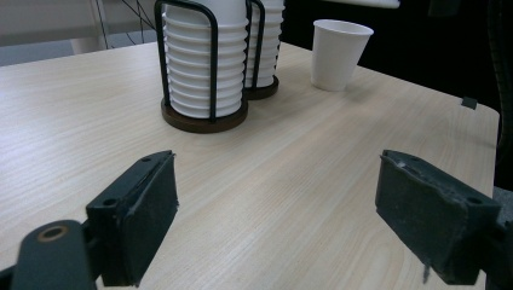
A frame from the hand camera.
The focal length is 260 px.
**Question:** Sanity check: how long is the lone cup really?
**Answer:** 11.1 centimetres.

**Question:** More than 17 centimetres wide: is that true of the lone cup?
**Answer:** No.

**Question:** What's the camera's distance to the lone cup?
**Answer:** 38.3 centimetres.

